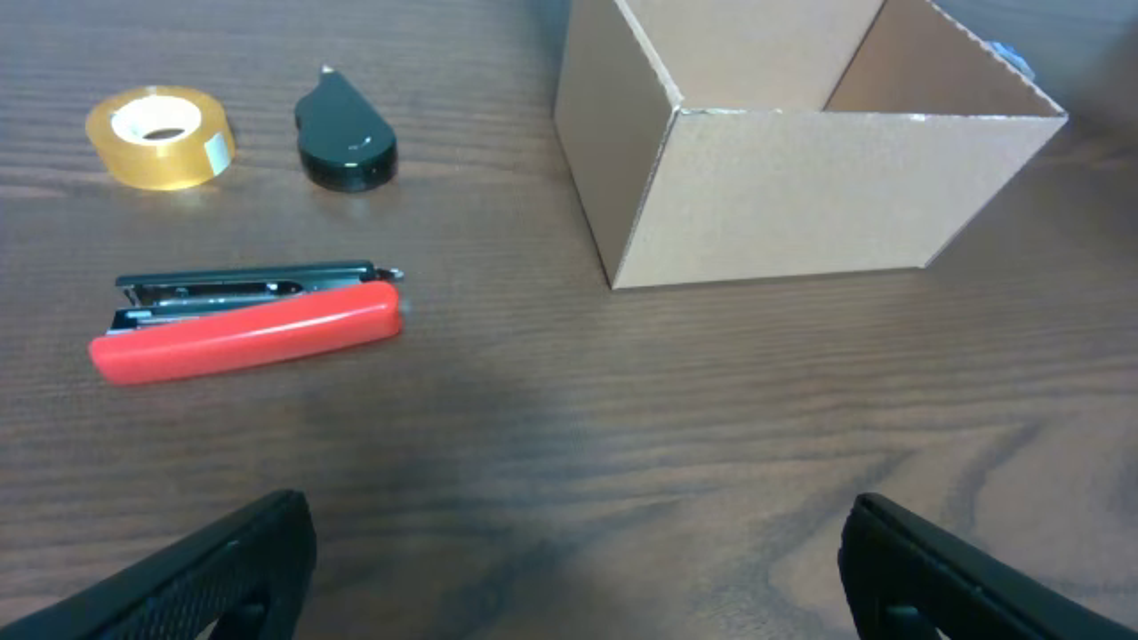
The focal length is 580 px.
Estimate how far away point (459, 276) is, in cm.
26.6
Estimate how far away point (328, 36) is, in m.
0.362
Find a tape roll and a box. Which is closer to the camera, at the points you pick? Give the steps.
Tape roll: at (160, 134), depth ≈ 26.8 cm
Box: at (795, 134), depth ≈ 21.3 cm
Comparison: 21.3 < 26.8
Answer: box
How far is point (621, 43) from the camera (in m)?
0.233
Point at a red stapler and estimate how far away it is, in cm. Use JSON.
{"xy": [207, 320], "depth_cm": 20.6}
